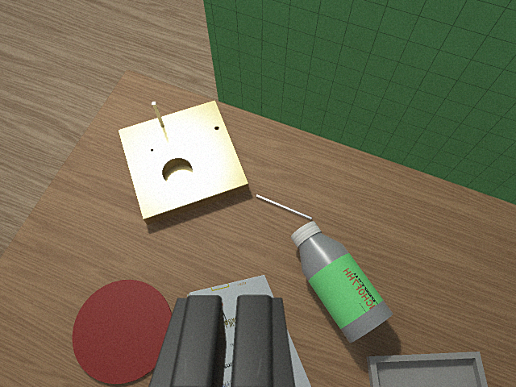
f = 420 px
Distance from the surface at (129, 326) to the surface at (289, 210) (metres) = 0.205
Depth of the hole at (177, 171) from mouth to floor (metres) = 0.017
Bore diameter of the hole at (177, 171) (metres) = 0.035
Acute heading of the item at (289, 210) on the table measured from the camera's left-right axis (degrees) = 25
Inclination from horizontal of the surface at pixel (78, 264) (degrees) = 0
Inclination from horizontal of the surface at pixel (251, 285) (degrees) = 37
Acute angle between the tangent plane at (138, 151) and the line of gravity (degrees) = 90
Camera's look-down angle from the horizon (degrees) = 67
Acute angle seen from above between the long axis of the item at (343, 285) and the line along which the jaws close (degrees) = 58
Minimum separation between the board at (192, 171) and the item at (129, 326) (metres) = 0.062
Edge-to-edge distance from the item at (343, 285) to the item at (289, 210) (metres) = 0.018
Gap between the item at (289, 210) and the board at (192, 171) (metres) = 0.011
